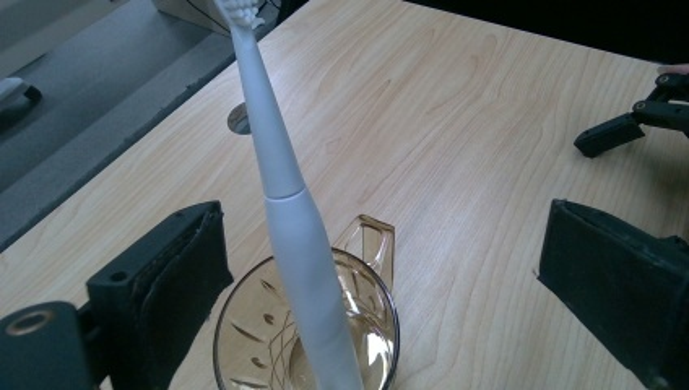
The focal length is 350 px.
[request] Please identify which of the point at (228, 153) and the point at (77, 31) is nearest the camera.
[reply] point at (228, 153)
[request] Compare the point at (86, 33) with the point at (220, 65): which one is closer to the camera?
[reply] point at (220, 65)
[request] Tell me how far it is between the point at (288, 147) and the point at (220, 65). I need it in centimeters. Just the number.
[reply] 142.6
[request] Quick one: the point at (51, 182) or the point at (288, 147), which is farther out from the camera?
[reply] point at (51, 182)
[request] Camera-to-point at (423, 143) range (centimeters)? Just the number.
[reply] 31.4
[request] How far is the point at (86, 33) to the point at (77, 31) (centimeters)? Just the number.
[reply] 77.0
